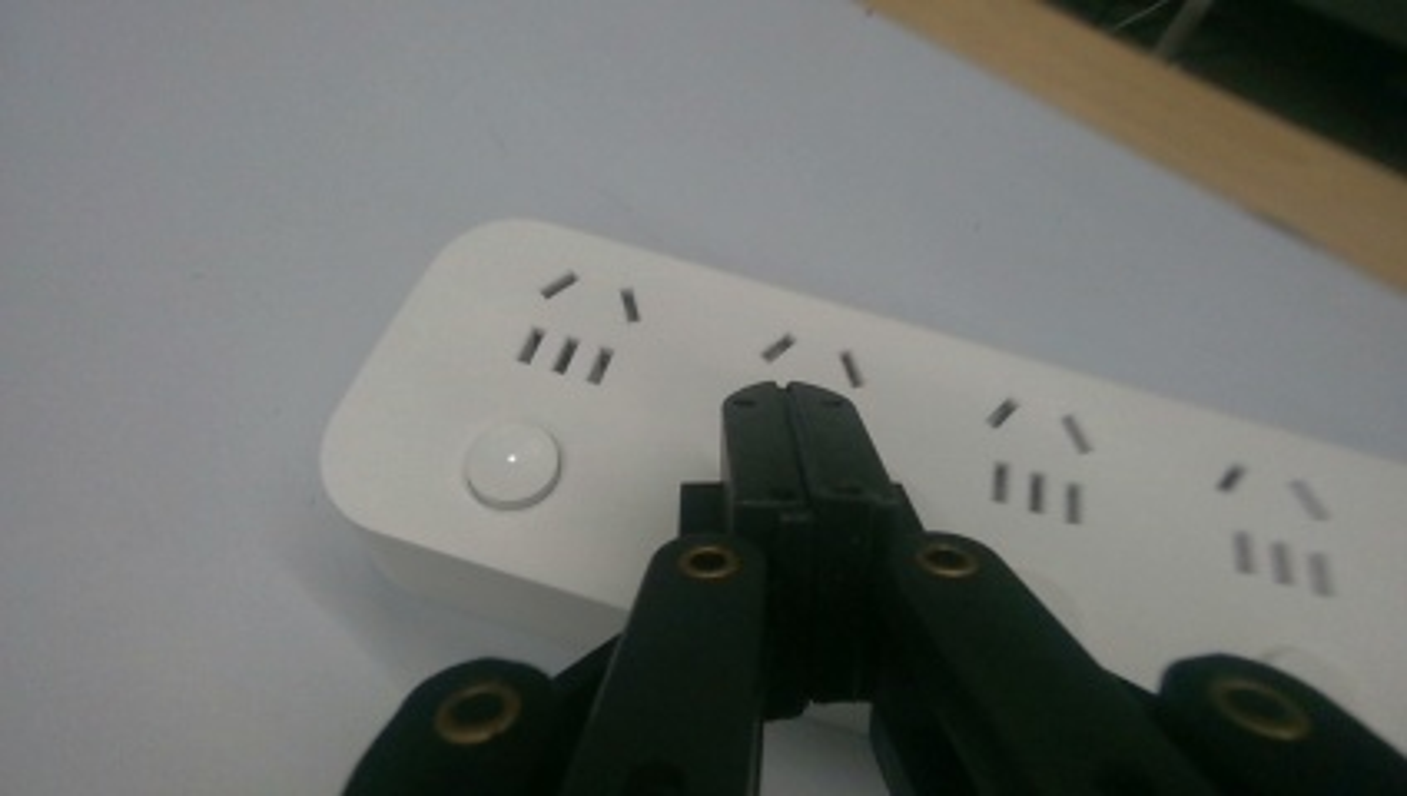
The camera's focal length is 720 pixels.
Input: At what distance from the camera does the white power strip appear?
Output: Roughly 12.3 centimeters.
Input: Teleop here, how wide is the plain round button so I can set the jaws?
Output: I'd say 1.4 centimeters.
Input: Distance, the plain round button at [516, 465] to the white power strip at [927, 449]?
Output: The distance is about 6.8 centimeters.
